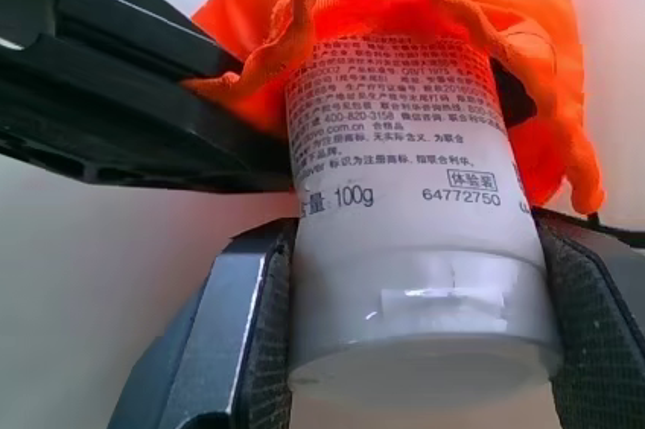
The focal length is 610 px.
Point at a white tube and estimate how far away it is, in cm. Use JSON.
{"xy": [425, 306], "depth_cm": 7.2}
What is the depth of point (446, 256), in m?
0.077
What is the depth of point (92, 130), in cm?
9.2
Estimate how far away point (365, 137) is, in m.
0.088
